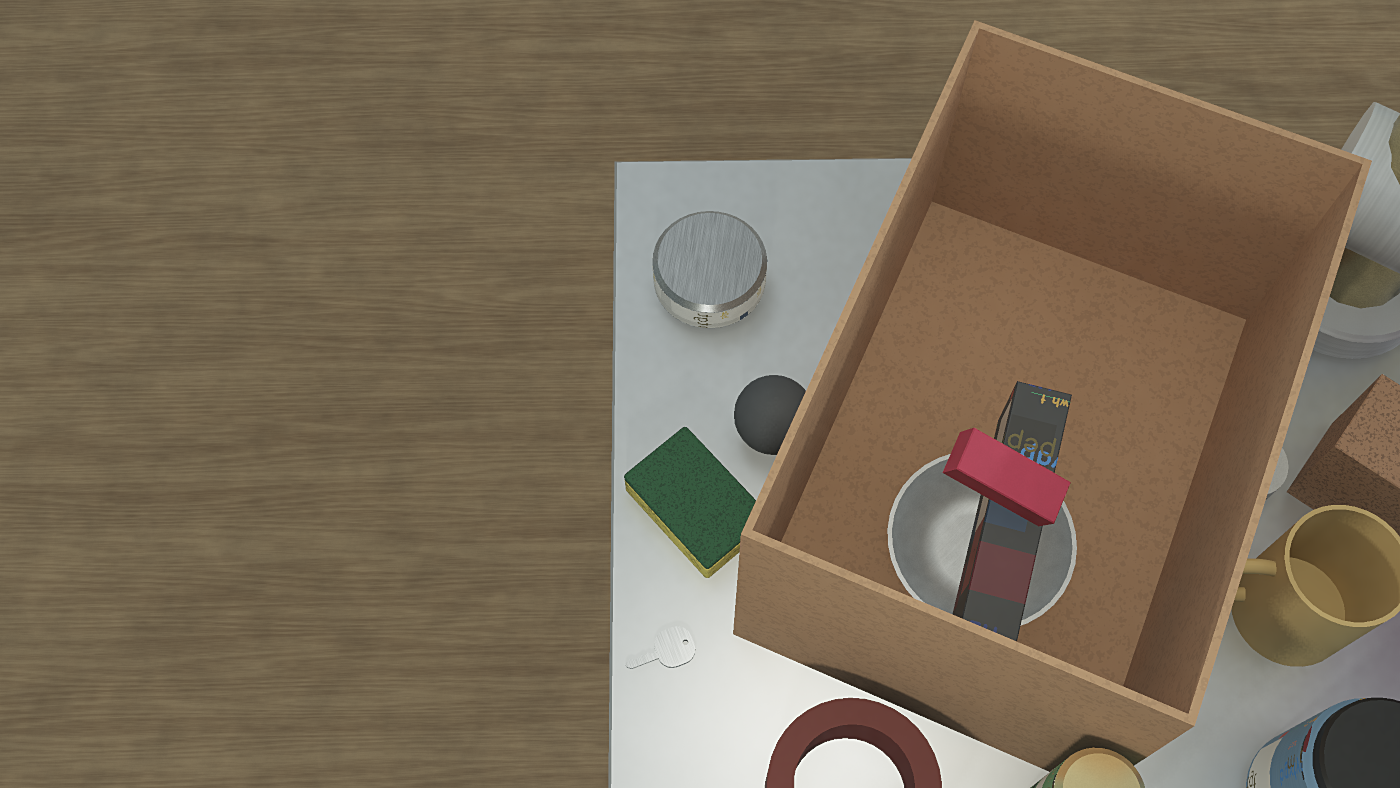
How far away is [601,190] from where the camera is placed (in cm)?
199.5

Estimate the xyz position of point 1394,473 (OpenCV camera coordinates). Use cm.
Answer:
(45.4, 5.2, 99.3)

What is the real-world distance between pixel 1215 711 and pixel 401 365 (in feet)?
3.801

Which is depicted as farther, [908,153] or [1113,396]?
[908,153]

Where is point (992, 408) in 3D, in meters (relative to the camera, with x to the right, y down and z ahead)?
(0.213, 0.011, 1.106)

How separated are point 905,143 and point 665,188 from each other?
91.0cm

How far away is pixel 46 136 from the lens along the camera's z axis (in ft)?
6.653

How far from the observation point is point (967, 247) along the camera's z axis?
1.159 metres

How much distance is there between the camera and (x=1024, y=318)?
1135 millimetres

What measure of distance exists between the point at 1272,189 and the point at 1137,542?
0.258 meters

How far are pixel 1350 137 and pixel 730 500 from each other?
503 mm

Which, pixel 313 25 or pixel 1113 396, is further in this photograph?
pixel 313 25

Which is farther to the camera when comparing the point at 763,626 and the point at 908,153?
the point at 908,153

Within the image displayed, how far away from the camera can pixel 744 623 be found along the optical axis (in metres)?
1.004

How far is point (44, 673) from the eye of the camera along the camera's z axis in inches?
68.53

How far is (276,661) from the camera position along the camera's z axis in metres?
1.746

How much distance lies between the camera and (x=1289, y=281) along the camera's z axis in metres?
1.020
